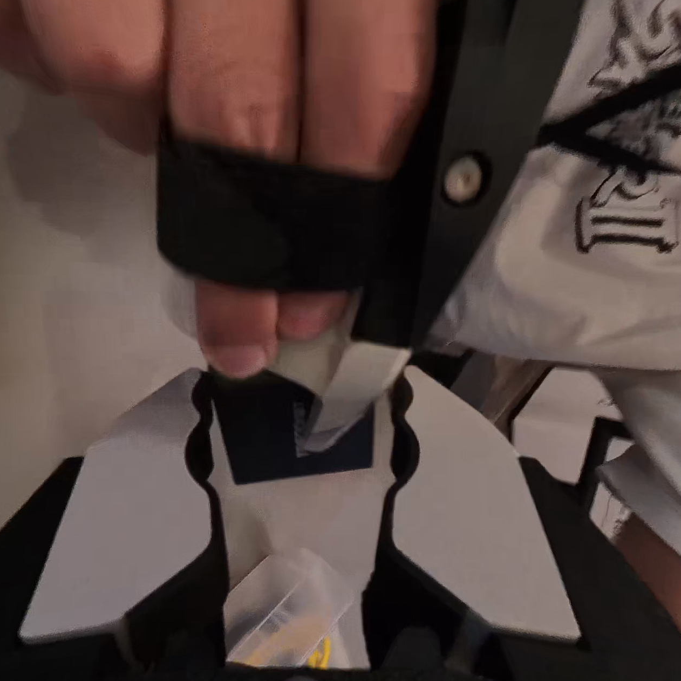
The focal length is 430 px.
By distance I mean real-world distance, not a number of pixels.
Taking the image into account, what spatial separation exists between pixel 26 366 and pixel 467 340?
46.0cm

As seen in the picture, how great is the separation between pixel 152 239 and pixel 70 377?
0.10m

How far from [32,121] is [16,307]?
0.09m

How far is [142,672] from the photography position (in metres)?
0.06

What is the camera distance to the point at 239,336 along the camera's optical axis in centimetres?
9.3

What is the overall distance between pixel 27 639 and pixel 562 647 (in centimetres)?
7.2

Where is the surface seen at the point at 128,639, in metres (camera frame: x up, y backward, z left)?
(-0.042, -0.053, 0.030)

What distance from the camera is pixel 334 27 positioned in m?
0.07

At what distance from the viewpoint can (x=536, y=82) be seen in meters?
0.07

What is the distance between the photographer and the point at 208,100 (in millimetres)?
67

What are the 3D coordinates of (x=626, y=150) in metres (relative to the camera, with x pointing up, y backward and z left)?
(0.143, -0.389, -0.221)

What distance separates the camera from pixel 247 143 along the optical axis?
0.227 feet

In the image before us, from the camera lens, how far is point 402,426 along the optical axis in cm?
9.9

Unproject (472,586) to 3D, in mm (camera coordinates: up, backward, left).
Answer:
(-38, -62, -20)

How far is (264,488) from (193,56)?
34.4 centimetres

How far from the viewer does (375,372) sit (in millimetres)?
105

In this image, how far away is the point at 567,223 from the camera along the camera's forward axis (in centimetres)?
43.5
